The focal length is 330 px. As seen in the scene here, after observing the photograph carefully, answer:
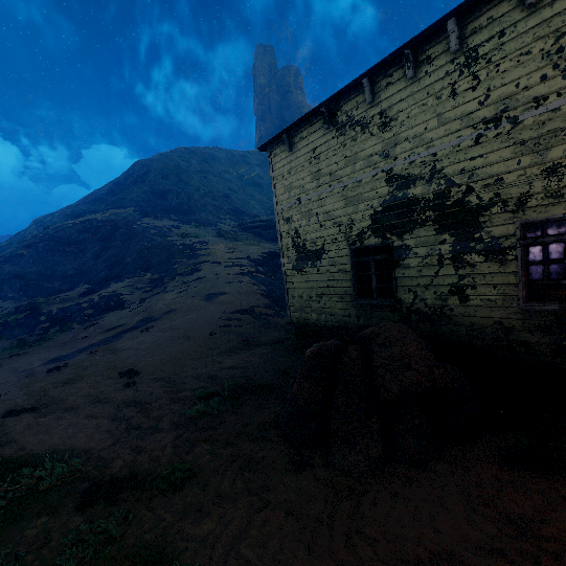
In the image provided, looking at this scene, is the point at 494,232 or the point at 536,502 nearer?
the point at 536,502

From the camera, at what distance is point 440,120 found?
6724 millimetres

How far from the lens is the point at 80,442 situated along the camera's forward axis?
22.4ft

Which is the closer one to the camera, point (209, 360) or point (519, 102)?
point (519, 102)

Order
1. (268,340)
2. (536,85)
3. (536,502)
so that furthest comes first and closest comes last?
(268,340) → (536,85) → (536,502)

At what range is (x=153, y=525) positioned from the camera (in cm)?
419

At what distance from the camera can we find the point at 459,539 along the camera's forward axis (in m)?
3.44

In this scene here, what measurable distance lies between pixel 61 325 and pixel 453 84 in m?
24.7

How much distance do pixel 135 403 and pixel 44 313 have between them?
20.3 m

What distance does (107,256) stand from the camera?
3178cm

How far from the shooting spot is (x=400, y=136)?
7.50 meters

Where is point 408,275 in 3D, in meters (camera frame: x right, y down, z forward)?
(2.90, -0.16, 7.72)

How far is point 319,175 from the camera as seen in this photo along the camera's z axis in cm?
975

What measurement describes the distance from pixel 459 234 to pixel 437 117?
235 cm

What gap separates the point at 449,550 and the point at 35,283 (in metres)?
36.8

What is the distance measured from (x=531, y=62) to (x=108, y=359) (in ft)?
48.5

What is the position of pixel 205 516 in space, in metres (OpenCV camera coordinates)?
(-1.02, 3.09, 4.27)

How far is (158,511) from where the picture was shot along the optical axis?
4472 mm

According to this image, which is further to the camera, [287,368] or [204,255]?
[204,255]

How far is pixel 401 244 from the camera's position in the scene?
779cm

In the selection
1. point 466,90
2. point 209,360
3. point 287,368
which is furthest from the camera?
point 209,360

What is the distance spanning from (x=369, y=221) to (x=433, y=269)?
2.06 metres

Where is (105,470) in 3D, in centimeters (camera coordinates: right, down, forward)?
(-307, 324, 563)
